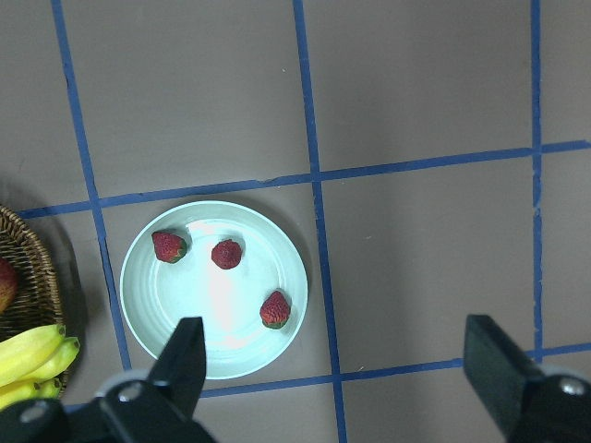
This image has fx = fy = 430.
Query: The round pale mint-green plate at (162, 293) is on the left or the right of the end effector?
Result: Left
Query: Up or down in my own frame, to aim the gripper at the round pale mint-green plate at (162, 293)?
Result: Down
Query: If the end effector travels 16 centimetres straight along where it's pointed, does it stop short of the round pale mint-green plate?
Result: Yes
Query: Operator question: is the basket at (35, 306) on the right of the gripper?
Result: No
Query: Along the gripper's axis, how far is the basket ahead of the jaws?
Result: Around 29.2 centimetres
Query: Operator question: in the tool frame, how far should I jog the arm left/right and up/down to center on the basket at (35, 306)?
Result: 31.4 centimetres to the left, 12.1 centimetres down
